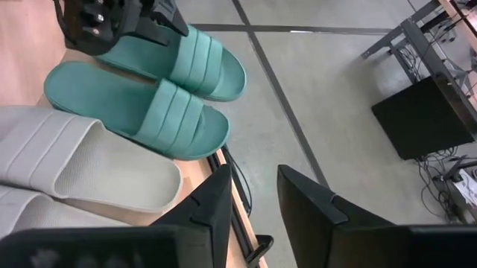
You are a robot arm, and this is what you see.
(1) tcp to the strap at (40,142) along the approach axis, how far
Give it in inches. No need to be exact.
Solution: 6 in
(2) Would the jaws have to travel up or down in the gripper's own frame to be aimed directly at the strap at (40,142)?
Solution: down
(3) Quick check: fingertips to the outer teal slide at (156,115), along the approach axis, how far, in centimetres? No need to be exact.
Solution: 22 cm
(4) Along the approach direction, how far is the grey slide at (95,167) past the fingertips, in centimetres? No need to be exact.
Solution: 18 cm
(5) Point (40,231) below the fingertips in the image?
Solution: yes
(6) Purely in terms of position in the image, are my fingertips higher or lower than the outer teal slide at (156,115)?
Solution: lower
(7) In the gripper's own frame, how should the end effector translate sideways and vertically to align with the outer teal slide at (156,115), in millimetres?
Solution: left: 120 mm, then down: 39 mm
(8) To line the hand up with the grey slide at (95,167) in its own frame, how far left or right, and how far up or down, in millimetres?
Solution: left: 191 mm, then down: 94 mm
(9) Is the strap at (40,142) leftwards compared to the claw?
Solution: yes
